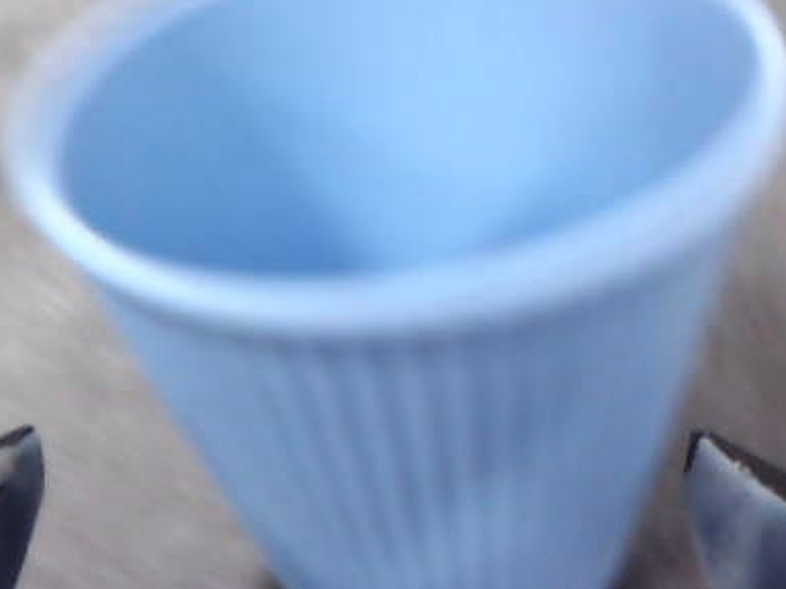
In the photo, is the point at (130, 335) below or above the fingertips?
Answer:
Above.
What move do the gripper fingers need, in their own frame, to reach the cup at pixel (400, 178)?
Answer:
0.5 centimetres to the right, 3.2 centimetres up and 3.2 centimetres forward.
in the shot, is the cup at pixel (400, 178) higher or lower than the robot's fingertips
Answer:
Higher.
